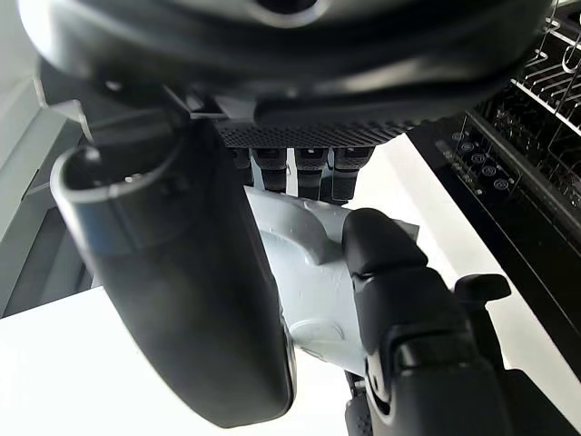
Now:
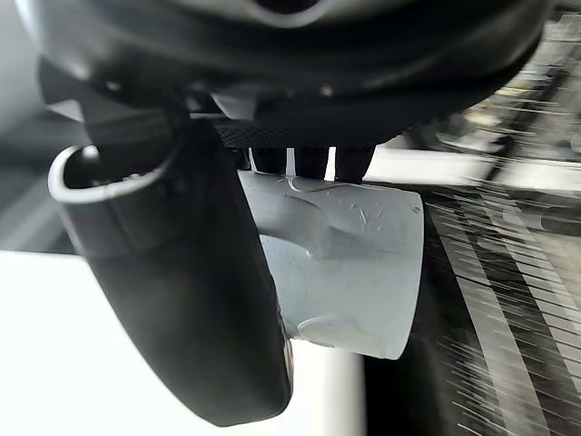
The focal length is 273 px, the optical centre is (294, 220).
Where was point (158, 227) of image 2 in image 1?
on the gripper
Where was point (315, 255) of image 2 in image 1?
moved
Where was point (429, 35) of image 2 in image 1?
on the gripper
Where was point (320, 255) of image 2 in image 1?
moved
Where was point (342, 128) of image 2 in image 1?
on the gripper
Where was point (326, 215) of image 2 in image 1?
moved
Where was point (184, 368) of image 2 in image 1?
on the gripper
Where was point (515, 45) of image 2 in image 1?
on the gripper
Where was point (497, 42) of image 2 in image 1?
on the gripper
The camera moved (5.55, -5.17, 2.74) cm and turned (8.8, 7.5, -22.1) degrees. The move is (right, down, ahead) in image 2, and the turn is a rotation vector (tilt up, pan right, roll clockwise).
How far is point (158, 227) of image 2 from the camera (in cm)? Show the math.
Match in image 1: it moves with the camera, so can't triangulate
Depth by eye ≈ 4.9 cm
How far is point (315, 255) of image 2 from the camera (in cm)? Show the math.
Match in image 1: it moved, so can't triangulate
Depth by eye ≈ 9.7 cm
